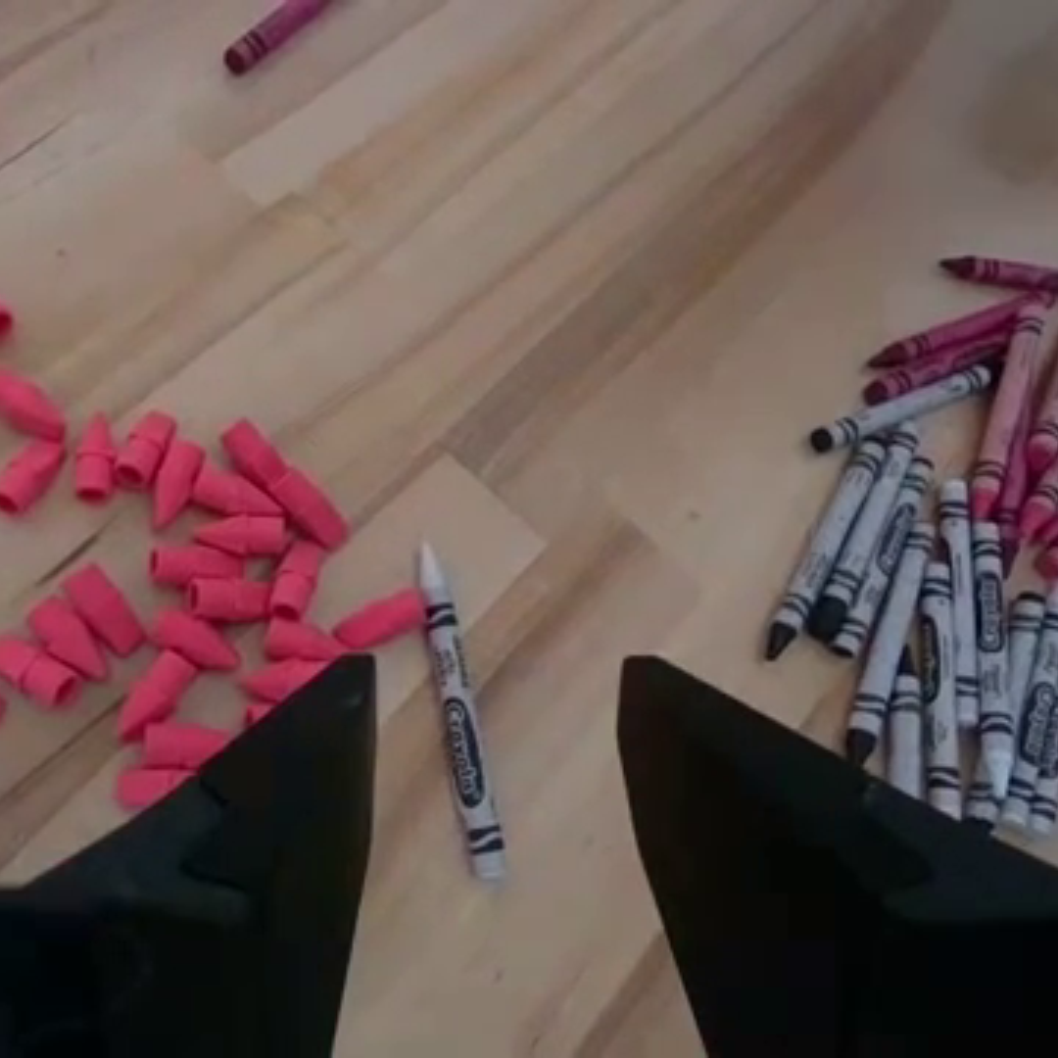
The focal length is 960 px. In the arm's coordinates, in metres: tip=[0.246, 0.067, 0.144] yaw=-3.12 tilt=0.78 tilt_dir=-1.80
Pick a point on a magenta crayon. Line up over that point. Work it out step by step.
Magenta crayon: at (1030, 324)
Going straight down, the gripper lands at: (315, 837)
Gap right in the picture: about 0.248 m
Gap up in the picture: about 0.181 m
Picture right, in the arm's axes = (cos(yaw), sin(yaw)) = (cos(-3.12), sin(-3.12)) = (-1.000, -0.022)
Picture up, in the arm's axes = (-sin(yaw), cos(yaw)) = (0.022, -1.000)
Move = gap right * picture right + gap up * picture up = 0.248 * (-1.000, -0.022) + 0.181 * (0.022, -1.000) = (-0.244, -0.186) m
Target = tip + move = (0.246, 0.067) + (-0.244, -0.186) = (0.002, -0.119) m
Distance to move = sqrt((-0.244)^2 + (-0.186)^2) = 0.307 m
Already lined up (within 0.02 m)? 0.307 >= 0.02, so no
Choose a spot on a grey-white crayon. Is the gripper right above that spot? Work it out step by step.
Grey-white crayon: at (956, 386)
Going straight down, the gripper lands at: (315, 837)
Gap right in the picture: about 0.217 m
Gap up in the picture: about 0.155 m
Picture right, in the arm's axes = (cos(yaw), sin(yaw)) = (cos(-3.12), sin(-3.12)) = (-1.000, -0.022)
Picture up, in the arm's axes = (-sin(yaw), cos(yaw)) = (0.022, -1.000)
Move = gap right * picture right + gap up * picture up = 0.217 * (-1.000, -0.022) + 0.155 * (0.022, -1.000) = (-0.214, -0.160) m
Target = tip + move = (0.246, 0.067) + (-0.214, -0.160) = (0.032, -0.093) m
Distance to move = sqrt((-0.214)^2 + (-0.160)^2) = 0.267 m
Lined up (within 0.02 m)? 0.267 >= 0.02, so no
